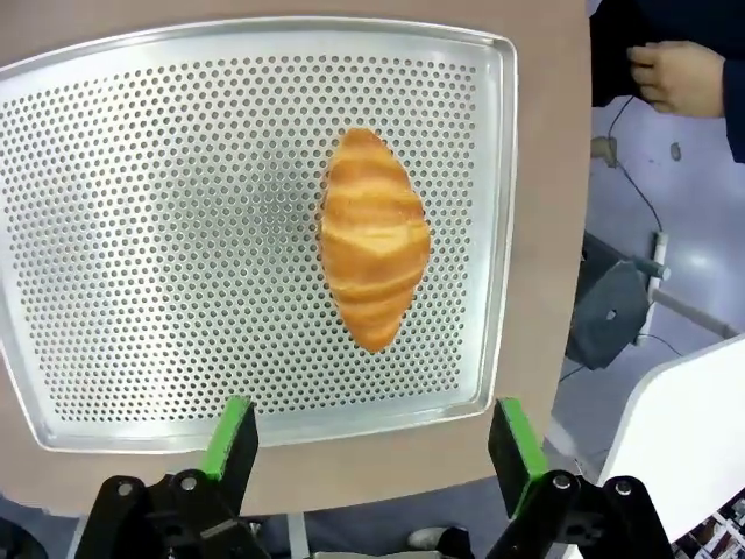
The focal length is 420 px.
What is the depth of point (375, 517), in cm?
159.8
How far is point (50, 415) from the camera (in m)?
0.270
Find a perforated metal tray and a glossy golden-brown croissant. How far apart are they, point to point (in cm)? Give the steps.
Perforated metal tray: pixel (118, 233), depth ≈ 24.9 cm
Glossy golden-brown croissant: pixel (373, 239), depth ≈ 23.8 cm
Gap in the image plane ≈ 17.4 cm
Depth gap = 24.9 − 23.8 = 1.1 cm
Distance = √(gap in the image plane² + depth gap²) = √(17.4² + 1.1²) = 17.4 cm
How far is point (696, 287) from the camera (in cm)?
164.2
